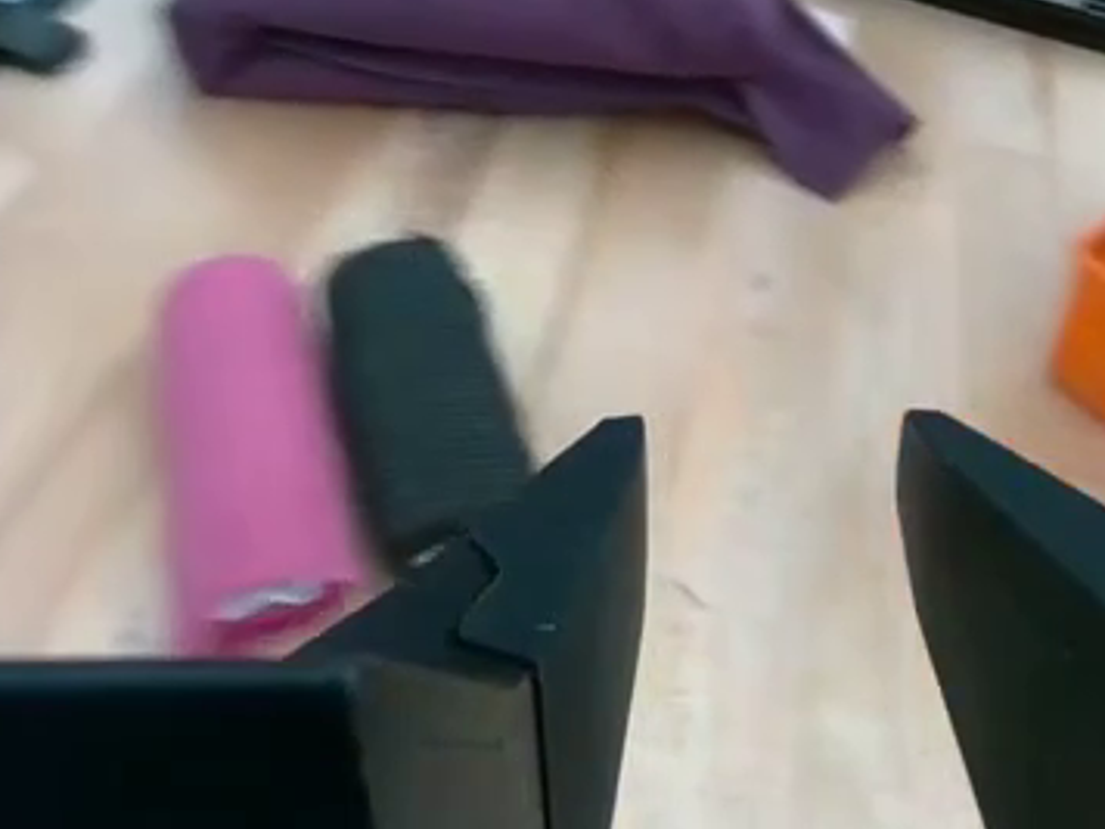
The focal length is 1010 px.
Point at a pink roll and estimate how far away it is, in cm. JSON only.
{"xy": [265, 535], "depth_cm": 22.7}
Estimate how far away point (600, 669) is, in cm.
7.6
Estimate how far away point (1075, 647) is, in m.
0.068
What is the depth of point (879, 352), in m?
0.352
